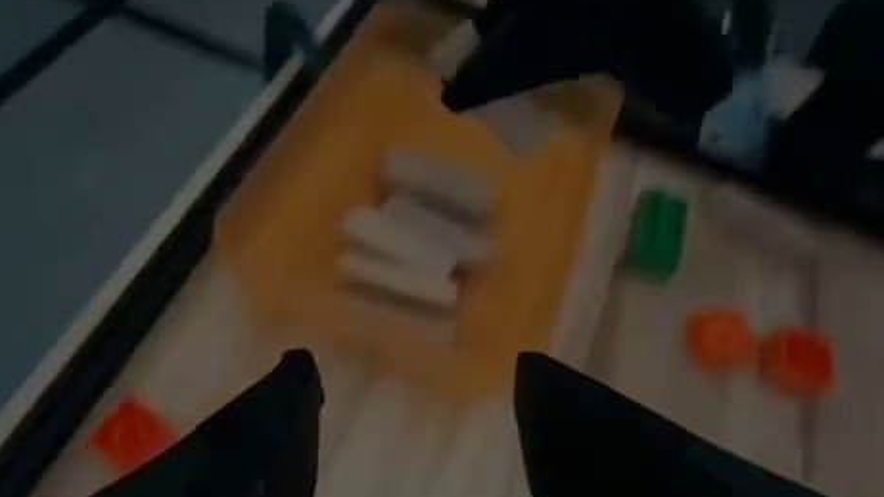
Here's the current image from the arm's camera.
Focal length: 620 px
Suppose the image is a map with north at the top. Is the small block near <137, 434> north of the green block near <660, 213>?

no

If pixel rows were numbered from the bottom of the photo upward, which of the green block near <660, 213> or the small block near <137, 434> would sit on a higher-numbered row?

the green block

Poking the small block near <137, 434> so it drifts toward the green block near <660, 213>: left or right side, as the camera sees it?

left

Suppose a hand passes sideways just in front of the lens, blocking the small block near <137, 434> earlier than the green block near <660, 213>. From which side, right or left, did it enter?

left

